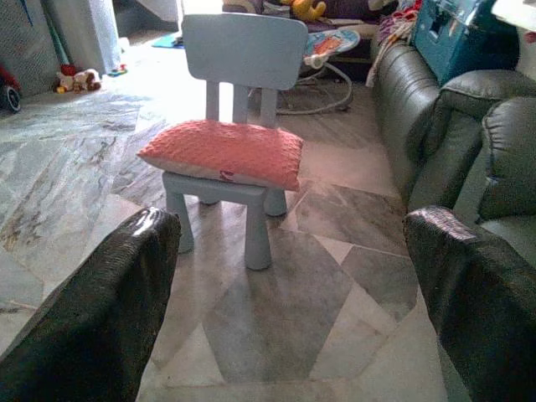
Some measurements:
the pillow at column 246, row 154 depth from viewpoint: 88.9cm
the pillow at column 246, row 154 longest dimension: 40.2cm
